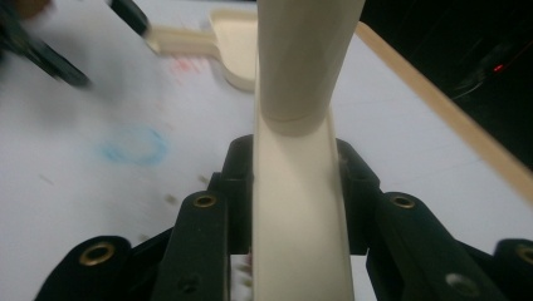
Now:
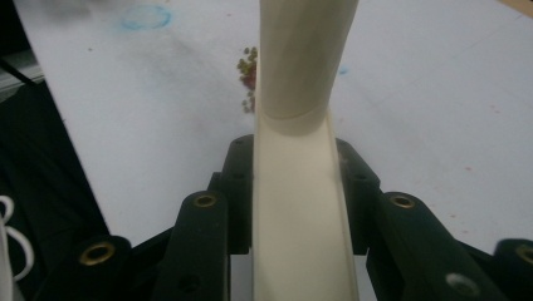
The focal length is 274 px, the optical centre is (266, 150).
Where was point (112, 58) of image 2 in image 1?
[66, 202]
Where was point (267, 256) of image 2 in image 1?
moved
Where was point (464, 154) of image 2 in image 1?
out of view
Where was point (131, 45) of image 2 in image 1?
[99, 186]
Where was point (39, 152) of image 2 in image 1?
out of view
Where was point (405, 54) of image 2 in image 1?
hidden
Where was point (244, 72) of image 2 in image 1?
hidden
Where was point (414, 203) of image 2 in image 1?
on the gripper
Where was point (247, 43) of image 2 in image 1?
hidden
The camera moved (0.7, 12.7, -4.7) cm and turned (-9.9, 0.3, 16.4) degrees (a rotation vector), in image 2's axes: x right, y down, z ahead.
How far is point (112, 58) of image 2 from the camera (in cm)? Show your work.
In image 1: (66, 202)
Lens distortion: small
With the camera's turn undone = (66, 202) rotated by (9.9, -0.3, -16.4) degrees = (86, 207)
Shift in y = 207 - 58 = 149 px
Pixels from centre = 207 - 150 = 57 px
Depth = (focal length * move down - pixels from centre * move ahead) / shift = (274 * 12.7 - 57 * (-4.7)) / 149 = (3479.8 - (-267.9)) / 149 = 3747.7 / 149 = 25.2 cm
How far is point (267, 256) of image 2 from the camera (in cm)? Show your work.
In image 1: it moved, so can't triangulate
Depth by eye ~ 7.2 cm
